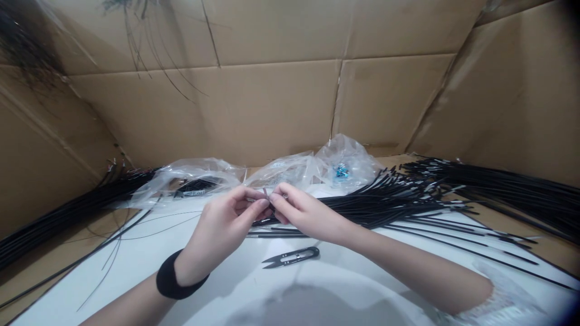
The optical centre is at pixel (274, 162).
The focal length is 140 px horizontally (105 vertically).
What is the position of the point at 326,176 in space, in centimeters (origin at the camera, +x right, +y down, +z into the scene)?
(16.6, 5.8, 45.8)

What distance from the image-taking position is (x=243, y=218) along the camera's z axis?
16.2cm

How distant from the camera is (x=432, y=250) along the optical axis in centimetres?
25.7

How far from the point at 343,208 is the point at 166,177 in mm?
447

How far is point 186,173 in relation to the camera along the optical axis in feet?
1.221

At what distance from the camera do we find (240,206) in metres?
0.202

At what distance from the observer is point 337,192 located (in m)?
0.427

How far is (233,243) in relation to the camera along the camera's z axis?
14.7cm

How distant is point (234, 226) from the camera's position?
5.96 inches

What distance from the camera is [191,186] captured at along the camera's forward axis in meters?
0.491

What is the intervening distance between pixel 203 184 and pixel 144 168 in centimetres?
33.9

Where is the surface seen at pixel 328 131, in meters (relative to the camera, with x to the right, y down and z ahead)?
(0.205, -0.158, 0.552)

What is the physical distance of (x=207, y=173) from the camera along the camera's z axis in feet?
1.251

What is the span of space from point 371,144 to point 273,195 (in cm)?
59.7

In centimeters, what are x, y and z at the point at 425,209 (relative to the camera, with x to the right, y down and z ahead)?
(35.8, 14.8, 34.1)

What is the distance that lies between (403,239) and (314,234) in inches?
10.37

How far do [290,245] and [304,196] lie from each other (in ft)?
0.646
